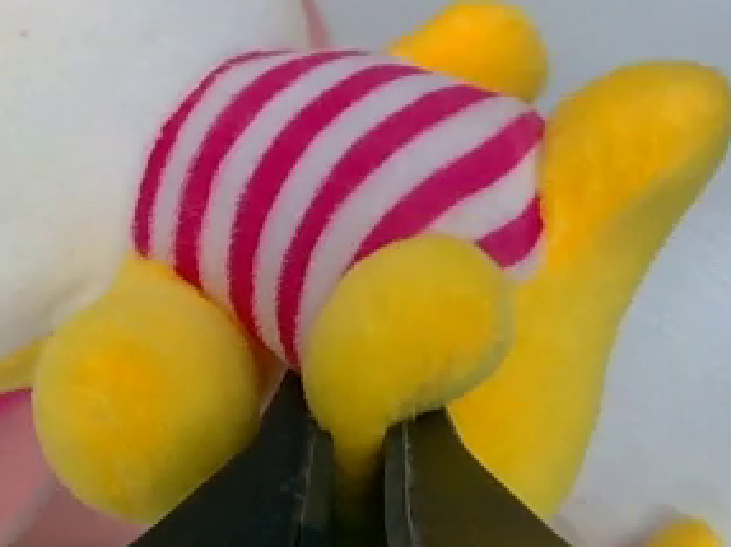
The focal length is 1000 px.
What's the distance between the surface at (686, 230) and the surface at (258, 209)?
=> Around 45.0 cm
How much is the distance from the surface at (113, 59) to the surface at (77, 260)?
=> Around 3.2 cm
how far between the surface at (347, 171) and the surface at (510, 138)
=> Around 2.6 cm
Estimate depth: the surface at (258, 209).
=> Around 14.1 cm
